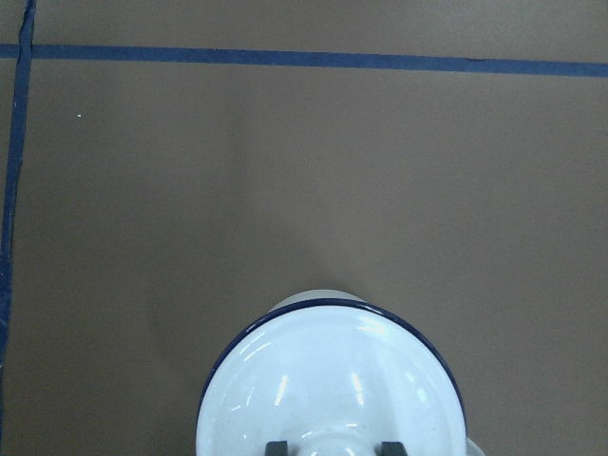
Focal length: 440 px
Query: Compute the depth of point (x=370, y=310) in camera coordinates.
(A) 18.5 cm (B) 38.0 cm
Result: A
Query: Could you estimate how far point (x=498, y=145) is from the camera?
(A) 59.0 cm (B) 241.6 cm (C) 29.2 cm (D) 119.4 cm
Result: C
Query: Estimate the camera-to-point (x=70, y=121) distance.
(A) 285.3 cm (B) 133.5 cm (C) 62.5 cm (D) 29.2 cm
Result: D
